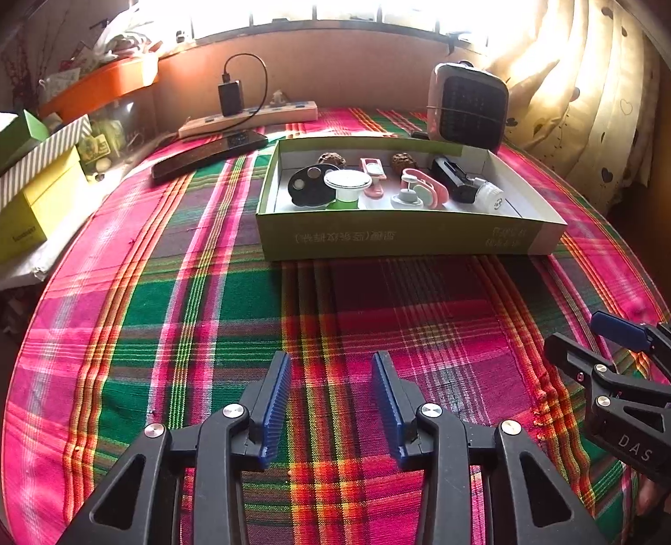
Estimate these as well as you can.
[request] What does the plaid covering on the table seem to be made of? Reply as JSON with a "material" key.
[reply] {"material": "woven fabric"}
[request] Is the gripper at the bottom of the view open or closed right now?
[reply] It's open, with a clear gap between the two jaws.
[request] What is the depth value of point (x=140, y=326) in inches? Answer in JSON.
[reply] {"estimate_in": 5.3}
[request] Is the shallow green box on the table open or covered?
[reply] It's open at the top, with no lid on.
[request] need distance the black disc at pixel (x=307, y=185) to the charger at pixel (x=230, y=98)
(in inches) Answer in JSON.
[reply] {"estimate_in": 13.3}
